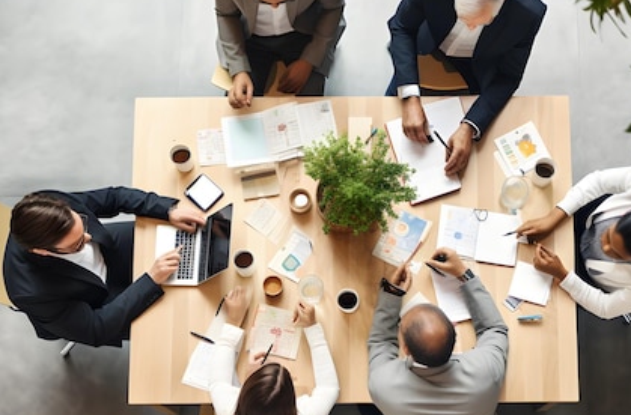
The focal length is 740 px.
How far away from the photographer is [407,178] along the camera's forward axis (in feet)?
8.20

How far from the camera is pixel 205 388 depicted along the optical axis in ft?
8.48

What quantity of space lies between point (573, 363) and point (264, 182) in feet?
4.20

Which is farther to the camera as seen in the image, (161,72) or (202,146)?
(161,72)

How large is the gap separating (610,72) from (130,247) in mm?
2529

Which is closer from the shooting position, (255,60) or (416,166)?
(416,166)

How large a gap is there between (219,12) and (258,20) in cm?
16

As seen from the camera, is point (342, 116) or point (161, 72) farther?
point (161, 72)

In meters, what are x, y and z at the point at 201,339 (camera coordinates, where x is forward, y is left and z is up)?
(2.62, 0.40, -0.46)

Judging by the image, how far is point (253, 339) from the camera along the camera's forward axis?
2614 mm

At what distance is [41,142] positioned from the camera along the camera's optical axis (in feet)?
12.4

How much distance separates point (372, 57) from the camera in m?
3.80

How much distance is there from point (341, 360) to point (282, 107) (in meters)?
0.98

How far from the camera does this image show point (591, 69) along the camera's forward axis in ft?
12.3

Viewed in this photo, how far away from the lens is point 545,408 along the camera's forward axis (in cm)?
325

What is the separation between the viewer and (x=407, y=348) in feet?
7.70

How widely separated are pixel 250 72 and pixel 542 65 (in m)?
1.55

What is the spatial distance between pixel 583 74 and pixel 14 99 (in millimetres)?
2937

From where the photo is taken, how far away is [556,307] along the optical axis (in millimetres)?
2584

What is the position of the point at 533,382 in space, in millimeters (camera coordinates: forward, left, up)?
(2541, -760, -610)

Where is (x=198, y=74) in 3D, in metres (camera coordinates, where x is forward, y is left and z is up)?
(3.81, 0.60, 0.69)
